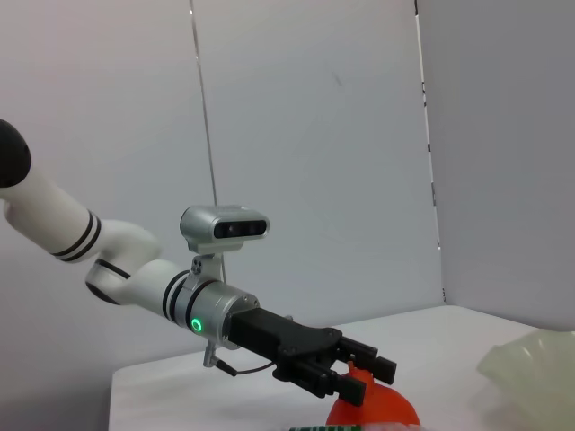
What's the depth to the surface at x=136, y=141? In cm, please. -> 85.2 centimeters
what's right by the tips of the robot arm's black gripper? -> a bright orange-red object is right by the gripper tips.
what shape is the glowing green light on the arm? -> a small ring
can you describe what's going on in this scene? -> a white and black robot arm with a silver camera mounted on it reaches down over a white table. its black gripper is at a bright orange-red object, and a pale, translucent greenish item sits off to the right. plain light grey panels stand behind it all.
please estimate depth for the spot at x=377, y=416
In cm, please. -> 43.8 centimeters
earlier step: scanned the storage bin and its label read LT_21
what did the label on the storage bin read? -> LT_21
